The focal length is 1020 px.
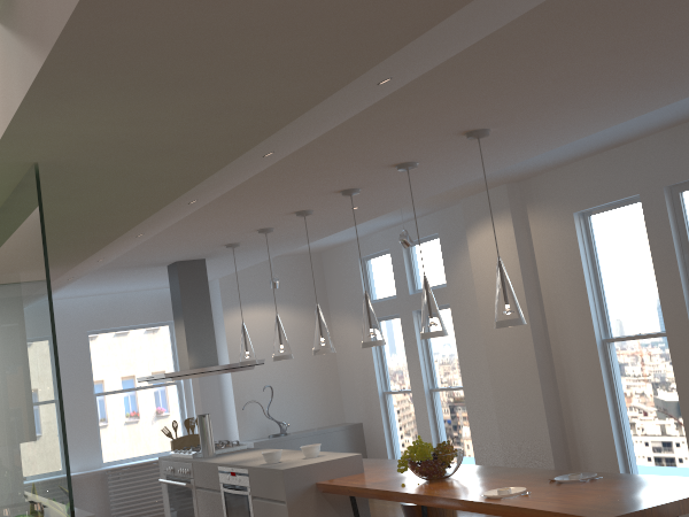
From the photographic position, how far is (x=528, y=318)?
27.4 feet

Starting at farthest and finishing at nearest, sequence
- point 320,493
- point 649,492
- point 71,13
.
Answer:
point 320,493 > point 649,492 > point 71,13

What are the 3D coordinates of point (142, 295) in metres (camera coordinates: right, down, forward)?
(-2.28, 0.42, 11.52)

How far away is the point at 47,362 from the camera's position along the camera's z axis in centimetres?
328

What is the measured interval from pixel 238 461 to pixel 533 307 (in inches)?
105

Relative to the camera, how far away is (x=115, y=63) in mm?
2346

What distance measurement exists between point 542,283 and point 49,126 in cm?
608

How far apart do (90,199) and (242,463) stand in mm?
3999

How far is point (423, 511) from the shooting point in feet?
22.7

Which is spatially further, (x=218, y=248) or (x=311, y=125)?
(x=218, y=248)

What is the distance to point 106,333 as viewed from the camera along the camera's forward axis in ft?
37.4

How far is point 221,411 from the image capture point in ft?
38.2

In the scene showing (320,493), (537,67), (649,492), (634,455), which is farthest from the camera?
(634,455)

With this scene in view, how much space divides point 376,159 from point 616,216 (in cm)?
290

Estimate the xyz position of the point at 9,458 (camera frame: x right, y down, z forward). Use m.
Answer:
(-1.36, 0.81, 4.16)

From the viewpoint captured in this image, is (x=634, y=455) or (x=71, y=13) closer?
(x=71, y=13)

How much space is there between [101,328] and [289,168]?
21.2ft

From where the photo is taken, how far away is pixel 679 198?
7031 mm

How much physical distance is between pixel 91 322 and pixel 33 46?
9181 mm

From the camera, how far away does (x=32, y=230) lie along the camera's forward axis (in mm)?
3335

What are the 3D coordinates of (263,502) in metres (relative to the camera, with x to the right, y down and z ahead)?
(-0.56, 1.68, 7.14)

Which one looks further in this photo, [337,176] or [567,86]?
[337,176]

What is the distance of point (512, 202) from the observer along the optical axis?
8459mm
